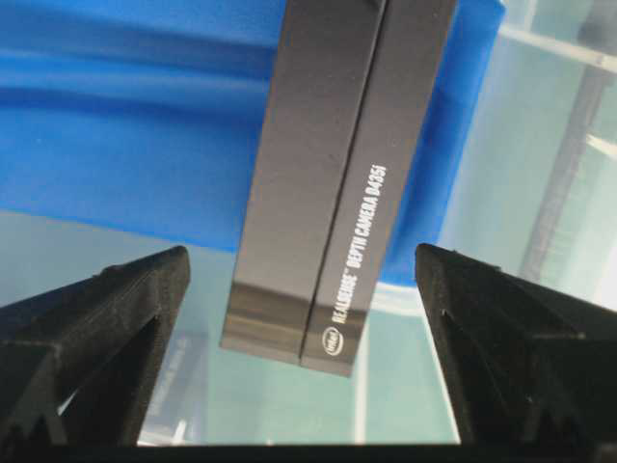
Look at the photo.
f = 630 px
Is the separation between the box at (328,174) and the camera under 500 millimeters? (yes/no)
yes
